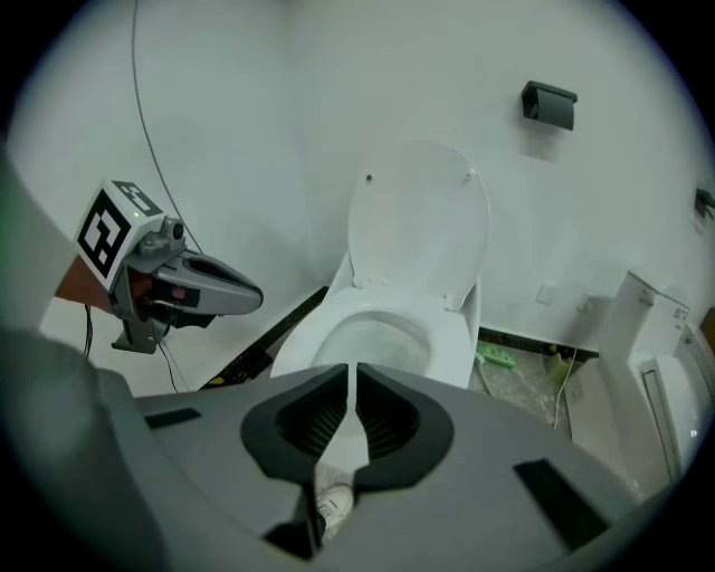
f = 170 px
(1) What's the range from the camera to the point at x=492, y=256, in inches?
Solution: 23.1
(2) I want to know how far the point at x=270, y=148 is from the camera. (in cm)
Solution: 63.6
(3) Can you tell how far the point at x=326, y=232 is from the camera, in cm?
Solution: 96.9
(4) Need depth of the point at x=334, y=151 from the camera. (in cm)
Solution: 69.5
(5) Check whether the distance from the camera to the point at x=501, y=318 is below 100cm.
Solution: Yep.
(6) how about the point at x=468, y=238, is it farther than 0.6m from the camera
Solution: Nope.
